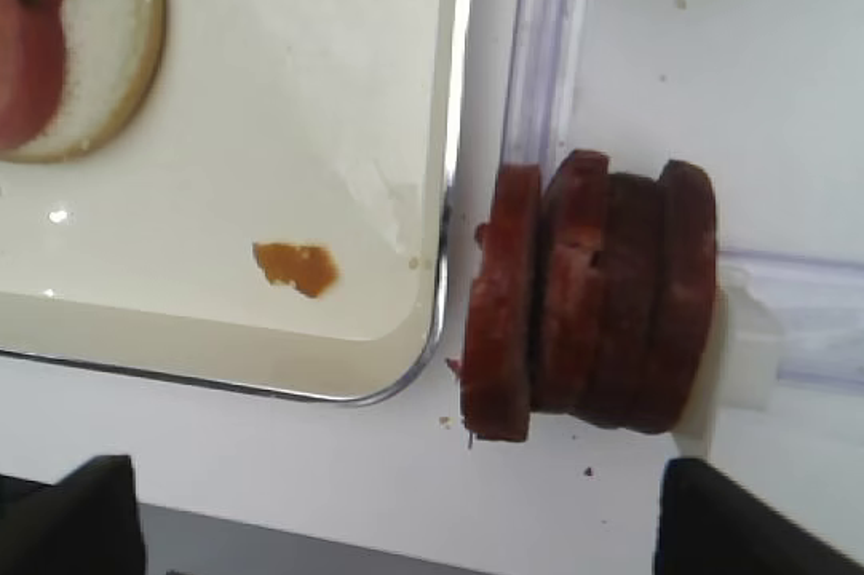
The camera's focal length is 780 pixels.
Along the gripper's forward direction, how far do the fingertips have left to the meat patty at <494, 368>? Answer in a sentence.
For the fingertips to be even with the meat patty at <494, 368>, the arm must advance 4 cm.
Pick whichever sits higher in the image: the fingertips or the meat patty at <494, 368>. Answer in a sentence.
The meat patty at <494, 368> is higher in the image.
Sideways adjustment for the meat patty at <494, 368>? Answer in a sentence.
The lateral move that lines the hand up with the meat patty at <494, 368> is 2 cm right.
